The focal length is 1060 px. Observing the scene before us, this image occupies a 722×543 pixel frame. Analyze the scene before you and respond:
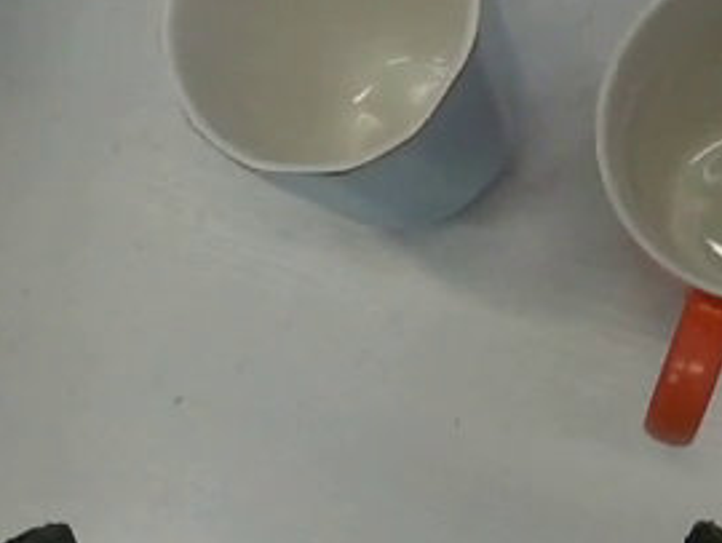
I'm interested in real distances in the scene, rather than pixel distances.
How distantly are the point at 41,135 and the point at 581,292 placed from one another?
0.698 feet

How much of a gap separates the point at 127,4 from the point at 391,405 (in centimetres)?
18.2

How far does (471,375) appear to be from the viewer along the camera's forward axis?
0.345 meters

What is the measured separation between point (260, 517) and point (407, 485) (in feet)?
0.177

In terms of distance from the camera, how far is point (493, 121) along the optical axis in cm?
29.0

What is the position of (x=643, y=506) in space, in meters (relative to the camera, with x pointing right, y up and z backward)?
(0.088, -0.074, -0.322)

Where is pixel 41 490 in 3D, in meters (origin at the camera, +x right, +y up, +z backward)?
(-0.119, -0.082, -0.387)

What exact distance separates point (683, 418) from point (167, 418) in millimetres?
197

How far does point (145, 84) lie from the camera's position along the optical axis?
0.398 meters

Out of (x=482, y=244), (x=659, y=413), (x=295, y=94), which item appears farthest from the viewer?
(x=482, y=244)

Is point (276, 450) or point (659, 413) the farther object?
point (276, 450)

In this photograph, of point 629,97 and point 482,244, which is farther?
point 482,244

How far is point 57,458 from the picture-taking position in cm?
38.7

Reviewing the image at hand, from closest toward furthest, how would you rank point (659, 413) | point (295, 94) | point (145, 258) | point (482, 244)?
point (659, 413), point (295, 94), point (482, 244), point (145, 258)

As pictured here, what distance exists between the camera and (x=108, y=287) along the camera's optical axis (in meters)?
0.391

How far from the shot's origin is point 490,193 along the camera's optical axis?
352 millimetres

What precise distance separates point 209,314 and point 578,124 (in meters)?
0.142

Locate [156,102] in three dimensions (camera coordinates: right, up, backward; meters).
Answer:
(-0.075, 0.061, -0.396)

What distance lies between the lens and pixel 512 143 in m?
0.325

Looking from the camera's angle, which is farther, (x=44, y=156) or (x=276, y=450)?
(x=44, y=156)

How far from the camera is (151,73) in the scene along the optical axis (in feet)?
1.307

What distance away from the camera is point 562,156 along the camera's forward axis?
347 millimetres

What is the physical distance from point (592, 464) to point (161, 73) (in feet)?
0.685
